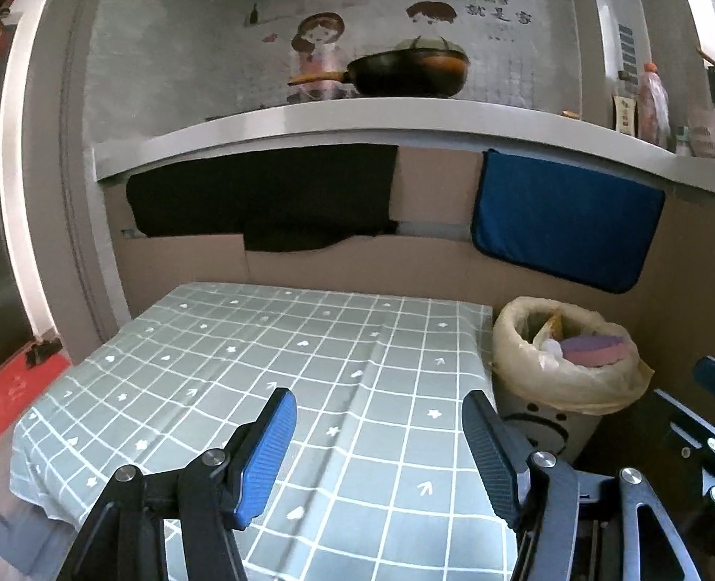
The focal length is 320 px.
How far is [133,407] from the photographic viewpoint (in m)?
0.30

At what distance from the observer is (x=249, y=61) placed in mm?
962

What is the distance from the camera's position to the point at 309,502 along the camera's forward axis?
0.21 meters

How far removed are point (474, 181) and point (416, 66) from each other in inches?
13.31

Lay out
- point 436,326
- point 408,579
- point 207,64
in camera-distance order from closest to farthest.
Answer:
point 408,579
point 436,326
point 207,64

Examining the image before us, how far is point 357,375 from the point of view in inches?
14.87

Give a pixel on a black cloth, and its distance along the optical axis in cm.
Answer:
(267,196), 55.4 cm

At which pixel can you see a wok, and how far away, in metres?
(408, 73), 0.596 metres

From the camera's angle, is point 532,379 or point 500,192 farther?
point 500,192

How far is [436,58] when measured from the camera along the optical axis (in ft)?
1.84

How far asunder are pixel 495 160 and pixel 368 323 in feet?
1.10

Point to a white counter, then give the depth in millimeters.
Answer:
(377,118), 454 millimeters

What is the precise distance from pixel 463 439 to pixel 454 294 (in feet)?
1.08

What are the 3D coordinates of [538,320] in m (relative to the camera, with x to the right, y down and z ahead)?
(0.318, 0.051, 0.501)

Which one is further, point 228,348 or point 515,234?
point 515,234

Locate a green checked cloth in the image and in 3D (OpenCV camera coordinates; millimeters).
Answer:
(272, 374), at (-106, 103, 379)

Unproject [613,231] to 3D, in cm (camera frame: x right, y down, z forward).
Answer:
(45.3, -11.3, 43.3)

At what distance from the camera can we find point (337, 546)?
17.9 cm

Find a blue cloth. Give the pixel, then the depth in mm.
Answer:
[560,228], 462 mm

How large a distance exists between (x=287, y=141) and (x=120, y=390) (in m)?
0.48

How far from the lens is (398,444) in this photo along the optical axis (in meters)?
0.28

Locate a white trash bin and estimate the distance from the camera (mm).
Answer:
(549, 421), 358 mm

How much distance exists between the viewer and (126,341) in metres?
0.43
